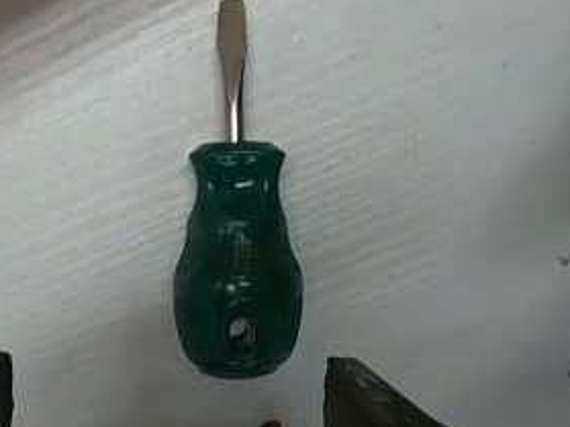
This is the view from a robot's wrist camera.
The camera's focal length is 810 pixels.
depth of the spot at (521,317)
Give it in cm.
24.3 centimeters
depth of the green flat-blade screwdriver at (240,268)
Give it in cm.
20.0 centimeters
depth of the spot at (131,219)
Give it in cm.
22.2 centimeters
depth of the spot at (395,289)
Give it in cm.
23.6 centimeters
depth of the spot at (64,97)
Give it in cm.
21.5 centimeters
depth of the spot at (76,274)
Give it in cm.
22.2 centimeters
